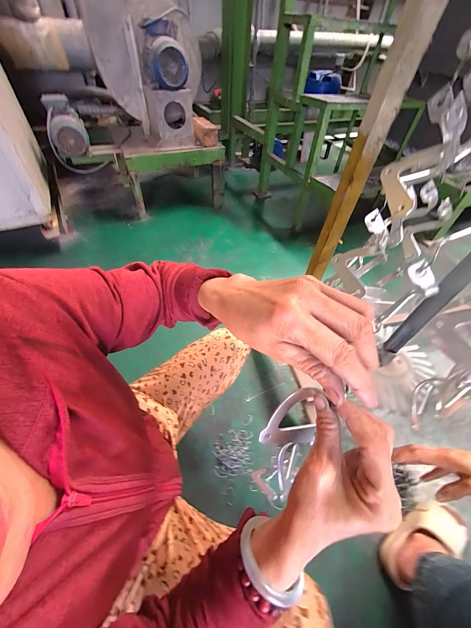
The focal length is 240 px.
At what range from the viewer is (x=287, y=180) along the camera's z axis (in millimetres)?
1869

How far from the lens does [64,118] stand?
1.074 meters

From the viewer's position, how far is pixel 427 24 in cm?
27.3

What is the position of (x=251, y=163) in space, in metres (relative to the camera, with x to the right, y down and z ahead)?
(0.144, -1.360, 2.205)

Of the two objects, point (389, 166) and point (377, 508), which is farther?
point (389, 166)

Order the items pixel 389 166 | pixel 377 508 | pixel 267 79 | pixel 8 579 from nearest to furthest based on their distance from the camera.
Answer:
pixel 8 579, pixel 377 508, pixel 389 166, pixel 267 79

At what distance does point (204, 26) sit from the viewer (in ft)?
5.932

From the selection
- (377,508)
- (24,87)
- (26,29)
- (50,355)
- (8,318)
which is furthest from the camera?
(24,87)

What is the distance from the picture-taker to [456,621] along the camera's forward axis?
1.377 feet

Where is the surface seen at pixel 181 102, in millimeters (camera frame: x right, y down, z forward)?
(-275, -1065, 1231)

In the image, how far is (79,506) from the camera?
0.191 m

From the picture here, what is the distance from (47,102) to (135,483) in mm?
1513

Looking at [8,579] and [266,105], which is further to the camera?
[266,105]

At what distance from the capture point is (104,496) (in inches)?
8.84

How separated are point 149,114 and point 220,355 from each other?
1.440 meters

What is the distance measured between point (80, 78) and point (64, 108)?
609mm

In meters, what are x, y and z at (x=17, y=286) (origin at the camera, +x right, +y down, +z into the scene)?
(-0.174, -0.022, 0.195)

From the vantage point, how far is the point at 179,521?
0.430 m

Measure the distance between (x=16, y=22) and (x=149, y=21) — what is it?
2.097 ft

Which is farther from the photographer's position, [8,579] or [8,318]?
[8,318]

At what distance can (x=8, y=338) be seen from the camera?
0.550ft

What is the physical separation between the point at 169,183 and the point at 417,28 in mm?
1831

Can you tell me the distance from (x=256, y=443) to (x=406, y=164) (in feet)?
2.464
